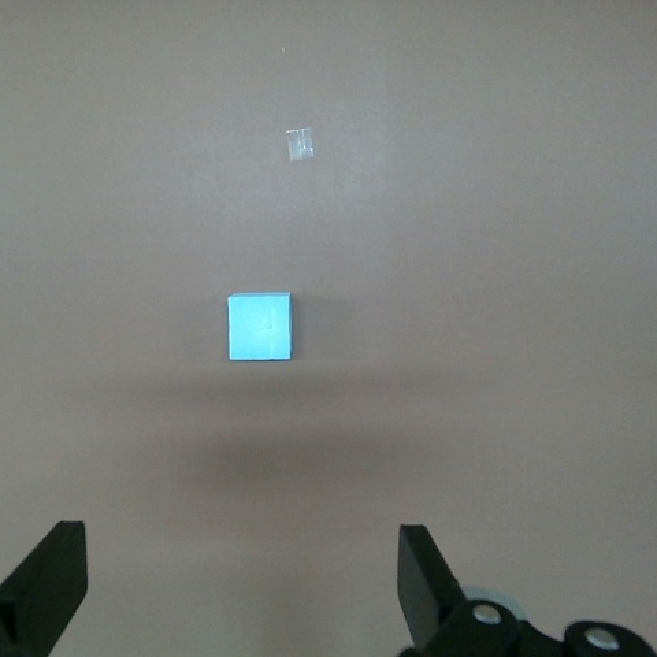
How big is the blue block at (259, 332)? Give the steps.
True span ≈ 6.4 cm
Edges: (259, 293), (259, 359)
Span in the image = 359 - 293 = 66 px
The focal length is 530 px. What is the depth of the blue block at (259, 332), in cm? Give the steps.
Depth = focal length · true span / span in the image = 530 · 6.4 / 66 = 51.4 cm
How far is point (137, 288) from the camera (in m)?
0.555
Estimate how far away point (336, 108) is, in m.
0.521
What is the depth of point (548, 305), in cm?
54.0
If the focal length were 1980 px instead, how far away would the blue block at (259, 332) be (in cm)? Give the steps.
Depth = focal length · true span / span in the image = 1980 · 6.4 / 66 = 192.0 cm
